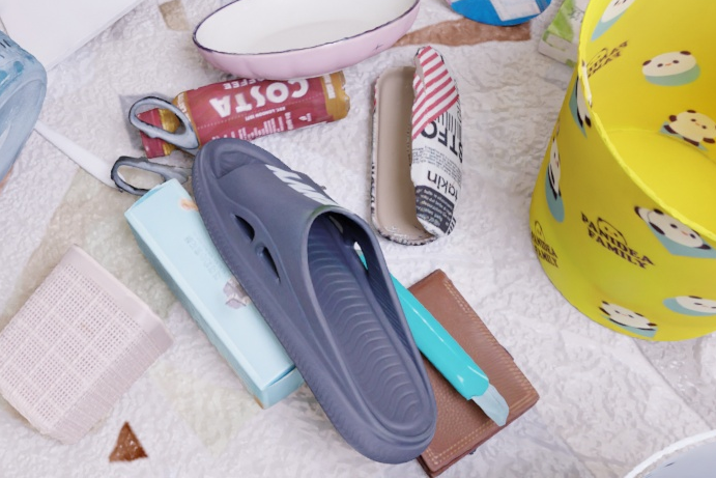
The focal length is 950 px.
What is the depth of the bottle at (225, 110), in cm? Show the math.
Edge pixels: (136, 130), (345, 89)
Actual size: about 17.9 cm
Size in pixels = sqrt((345 - 136)^2 + (130 - 89)^2) = 213 px
Distance from the camera = focal length * actual size / size in pixels = 950 * 17.9 / 213 = 79.8 cm
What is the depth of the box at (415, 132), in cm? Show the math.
Edge pixels: (419, 48), (418, 245)
Actual size: about 16.2 cm
Size in pixels = sqrt((419 - 418)^2 + (245 - 48)^2) = 197 px
Distance from the camera = focal length * actual size / size in pixels = 950 * 16.2 / 197 = 78.1 cm
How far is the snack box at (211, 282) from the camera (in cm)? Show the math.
Edge pixels: (147, 192), (277, 403)
Actual size: about 18.7 cm
Size in pixels = sqrt((277 - 147)^2 + (403 - 192)^2) = 248 px
Distance from the camera = focal length * actual size / size in pixels = 950 * 18.7 / 248 = 71.6 cm
